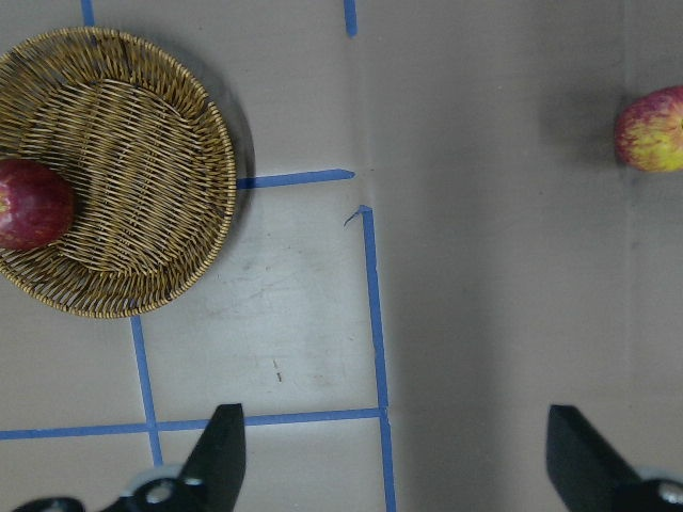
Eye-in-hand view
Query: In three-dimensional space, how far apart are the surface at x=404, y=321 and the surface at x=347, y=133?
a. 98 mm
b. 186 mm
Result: b
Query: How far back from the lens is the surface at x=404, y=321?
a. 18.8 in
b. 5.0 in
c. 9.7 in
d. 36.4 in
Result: a
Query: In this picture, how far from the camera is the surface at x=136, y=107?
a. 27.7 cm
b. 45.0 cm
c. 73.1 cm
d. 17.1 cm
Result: b
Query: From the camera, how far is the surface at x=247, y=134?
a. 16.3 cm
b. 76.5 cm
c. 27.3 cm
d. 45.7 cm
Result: d
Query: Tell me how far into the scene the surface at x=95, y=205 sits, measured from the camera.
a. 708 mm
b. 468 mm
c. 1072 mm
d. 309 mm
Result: b
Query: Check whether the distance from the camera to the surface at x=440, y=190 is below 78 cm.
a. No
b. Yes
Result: b
